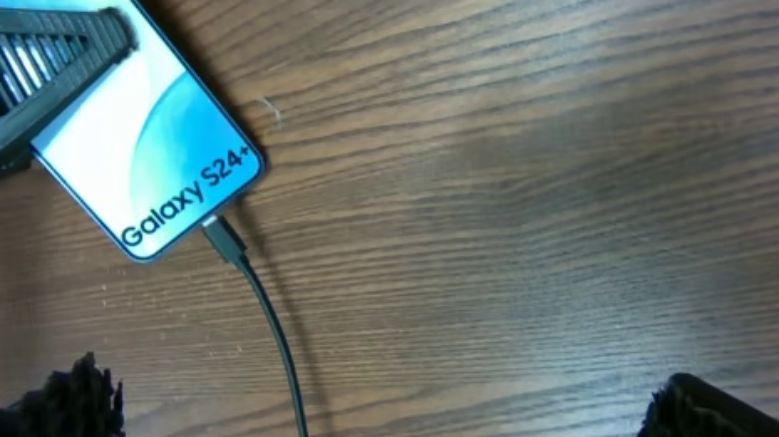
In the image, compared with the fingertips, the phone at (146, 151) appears higher.
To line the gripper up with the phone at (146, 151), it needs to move 11.4 cm to the left.
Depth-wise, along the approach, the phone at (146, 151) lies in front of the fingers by 15.9 cm.
